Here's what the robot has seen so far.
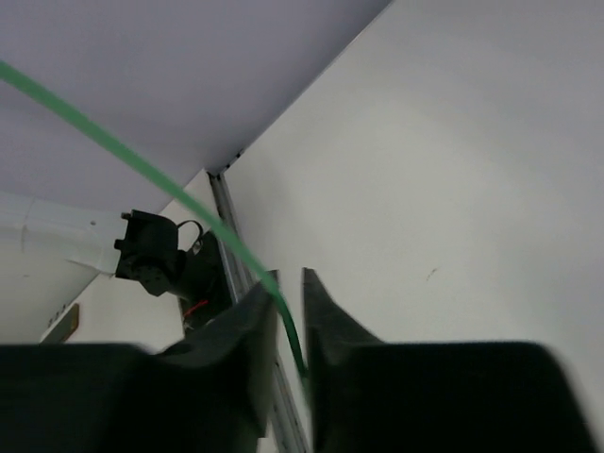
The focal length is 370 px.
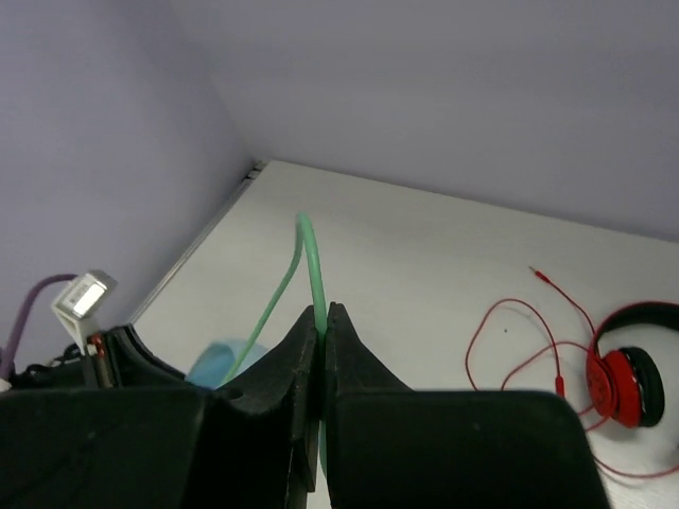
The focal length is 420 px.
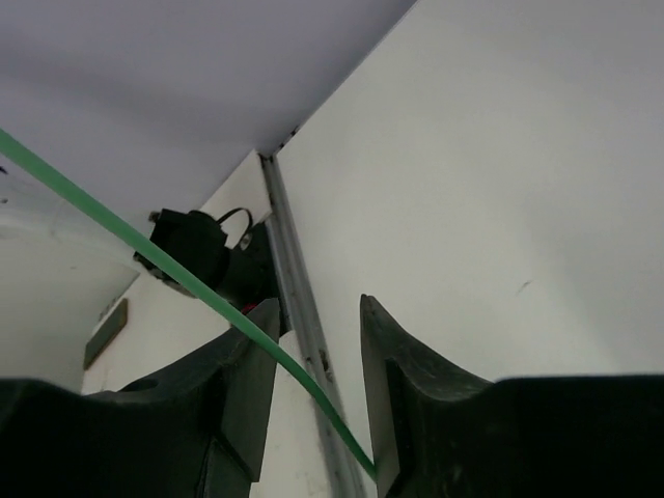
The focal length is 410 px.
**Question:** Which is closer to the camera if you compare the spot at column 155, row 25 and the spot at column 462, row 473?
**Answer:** When the spot at column 155, row 25 and the spot at column 462, row 473 are compared by distance to the camera, the closer is the spot at column 462, row 473.

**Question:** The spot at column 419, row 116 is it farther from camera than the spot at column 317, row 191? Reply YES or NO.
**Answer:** NO.

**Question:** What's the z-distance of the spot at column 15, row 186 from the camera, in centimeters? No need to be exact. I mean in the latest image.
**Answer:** From where the picture was taken, the spot at column 15, row 186 is about 41 centimetres away.

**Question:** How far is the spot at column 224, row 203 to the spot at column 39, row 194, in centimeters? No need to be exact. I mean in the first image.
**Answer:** The straight-line distance between the spot at column 224, row 203 and the spot at column 39, row 194 is 36 centimetres.

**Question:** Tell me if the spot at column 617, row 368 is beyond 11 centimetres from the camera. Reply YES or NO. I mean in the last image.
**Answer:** YES.

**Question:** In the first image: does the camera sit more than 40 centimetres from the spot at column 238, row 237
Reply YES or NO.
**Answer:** YES.

